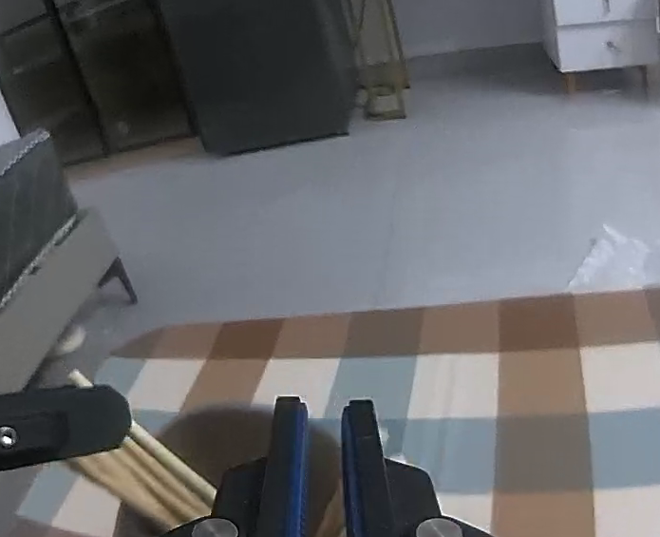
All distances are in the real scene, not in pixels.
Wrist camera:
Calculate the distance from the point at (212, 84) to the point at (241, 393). 4.9 ft
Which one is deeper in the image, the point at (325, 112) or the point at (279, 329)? The point at (325, 112)
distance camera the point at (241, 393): 1.5 ft
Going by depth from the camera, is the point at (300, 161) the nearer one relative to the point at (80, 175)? Yes
